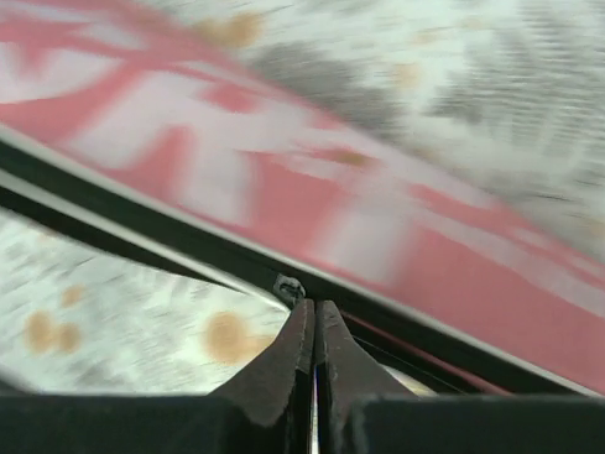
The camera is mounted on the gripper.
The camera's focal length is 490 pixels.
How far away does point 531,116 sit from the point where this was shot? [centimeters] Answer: 28.4 centimeters.
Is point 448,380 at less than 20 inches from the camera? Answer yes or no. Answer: Yes.
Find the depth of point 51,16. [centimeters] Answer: 26.2 centimeters.
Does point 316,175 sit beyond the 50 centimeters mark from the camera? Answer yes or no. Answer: No.
